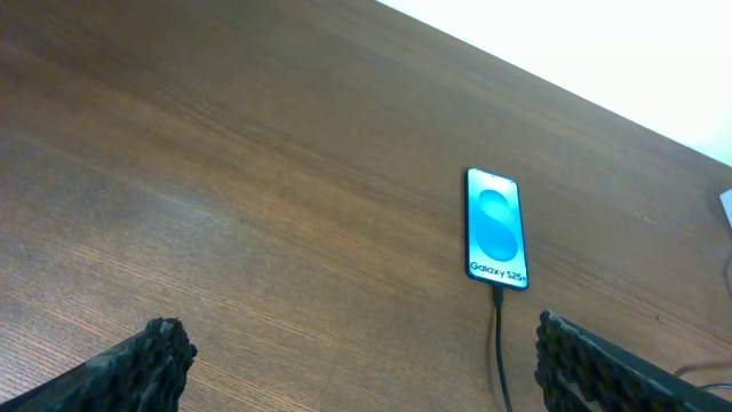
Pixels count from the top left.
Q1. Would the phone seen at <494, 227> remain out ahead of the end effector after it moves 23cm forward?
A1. Yes.

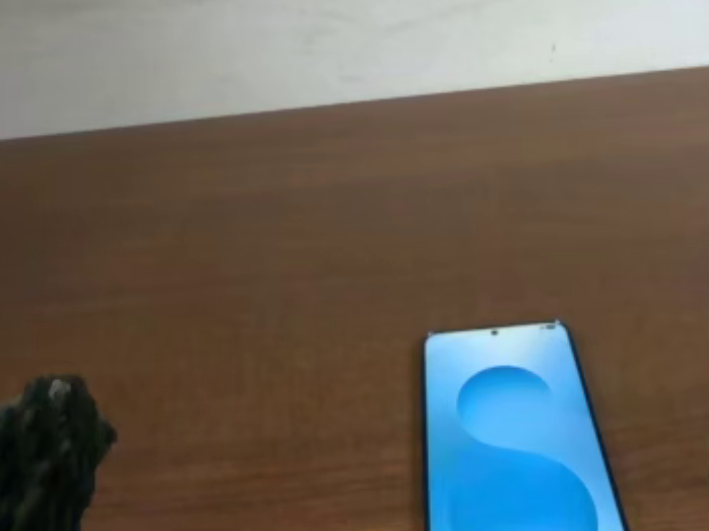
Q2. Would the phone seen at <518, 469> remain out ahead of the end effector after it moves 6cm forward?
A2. Yes.

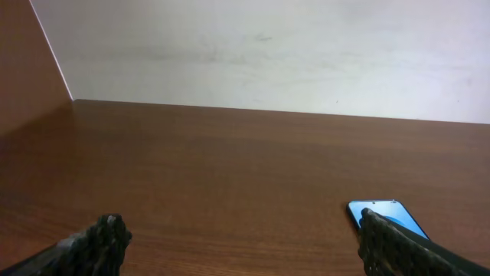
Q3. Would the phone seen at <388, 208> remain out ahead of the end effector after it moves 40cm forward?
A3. No.

